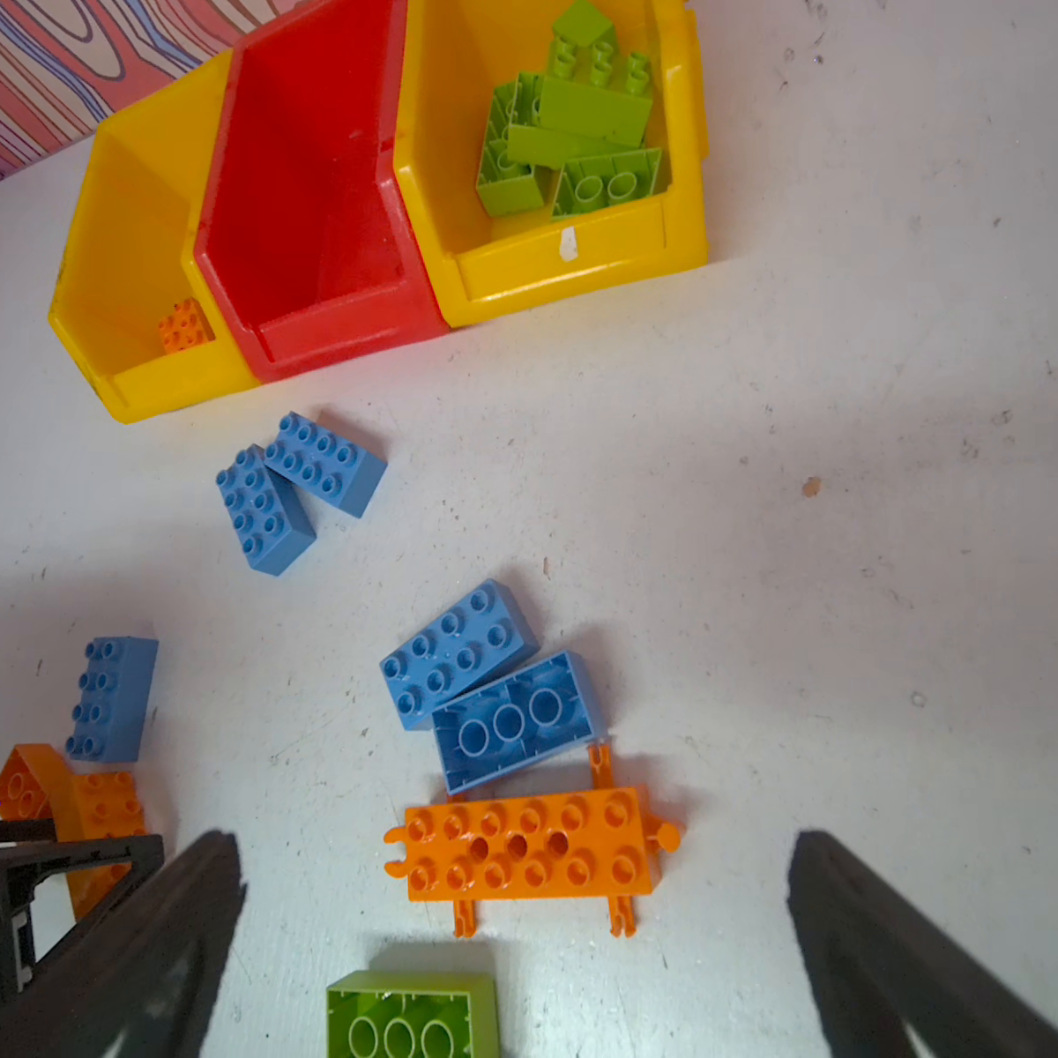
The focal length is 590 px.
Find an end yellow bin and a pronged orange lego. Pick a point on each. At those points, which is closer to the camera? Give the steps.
End yellow bin: pixel (125, 273), depth: about 38.9 cm
Pronged orange lego: pixel (549, 846), depth: about 21.6 cm
Depths: 21.6 < 38.9
Closer: pronged orange lego
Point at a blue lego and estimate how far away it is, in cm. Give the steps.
Position in the image: (479, 641)
Edge pixels: (392, 695), (519, 611)
Size in the image = sqrt((519 - 392)^2 + (695 - 611)^2) = 152 px
Physical size: about 6.6 cm
Depth = focal length * physical size / size in the image = 590 * 6.6 / 152 = 25.6 cm
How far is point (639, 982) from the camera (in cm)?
20.9
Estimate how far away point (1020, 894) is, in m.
0.178
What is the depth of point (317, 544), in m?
0.322
